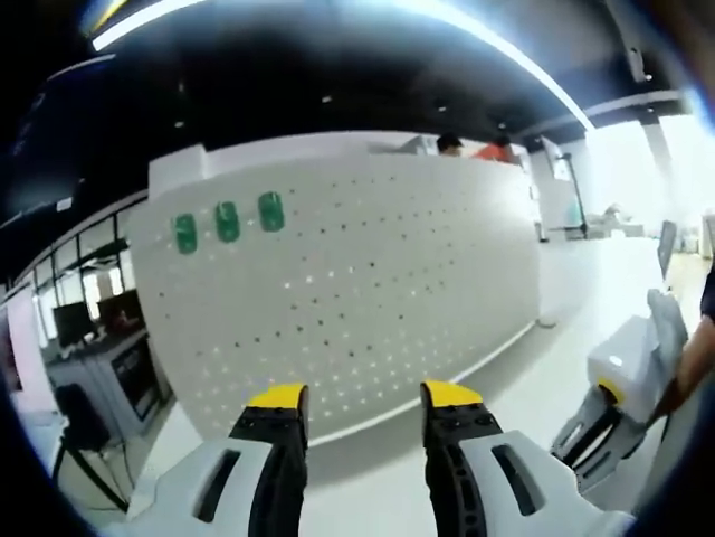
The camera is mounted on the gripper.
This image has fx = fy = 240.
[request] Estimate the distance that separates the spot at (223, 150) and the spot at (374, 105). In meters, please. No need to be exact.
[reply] About 1.85 m.
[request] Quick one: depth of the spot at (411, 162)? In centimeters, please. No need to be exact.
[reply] About 30 cm.
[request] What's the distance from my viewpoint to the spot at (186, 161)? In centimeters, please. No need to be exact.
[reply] About 192 cm.
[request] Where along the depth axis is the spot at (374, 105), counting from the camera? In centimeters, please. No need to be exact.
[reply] About 227 cm.
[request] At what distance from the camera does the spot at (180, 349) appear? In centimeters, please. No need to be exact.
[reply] About 21 cm.
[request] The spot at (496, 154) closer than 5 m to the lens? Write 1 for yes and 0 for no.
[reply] 1
